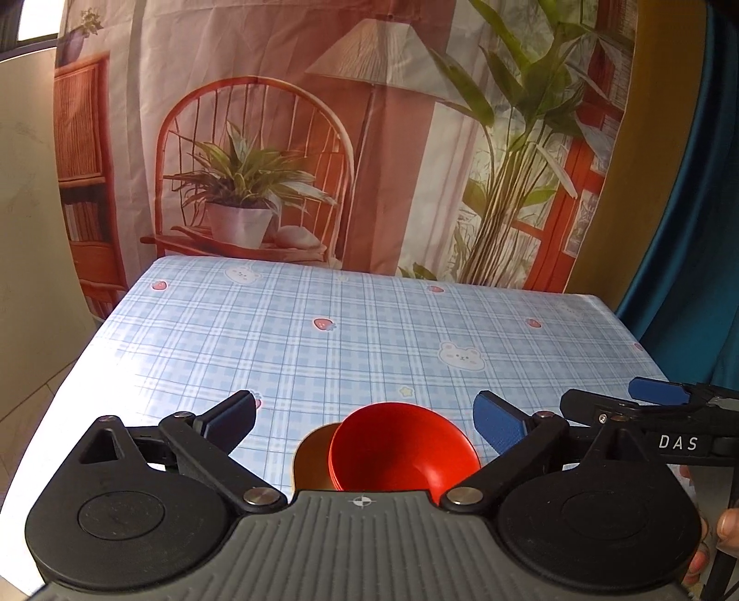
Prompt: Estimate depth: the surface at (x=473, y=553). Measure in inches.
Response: Approx. 1.7 in

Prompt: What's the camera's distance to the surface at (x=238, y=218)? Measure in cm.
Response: Approx. 65.1 cm

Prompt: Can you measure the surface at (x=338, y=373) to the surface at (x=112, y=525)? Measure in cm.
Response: Approx. 37.0 cm

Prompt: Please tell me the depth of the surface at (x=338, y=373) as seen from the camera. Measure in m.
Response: Approx. 0.409 m

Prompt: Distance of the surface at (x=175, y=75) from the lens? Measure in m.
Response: Approx. 0.471 m

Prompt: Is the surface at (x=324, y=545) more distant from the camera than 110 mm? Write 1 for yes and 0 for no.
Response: 0

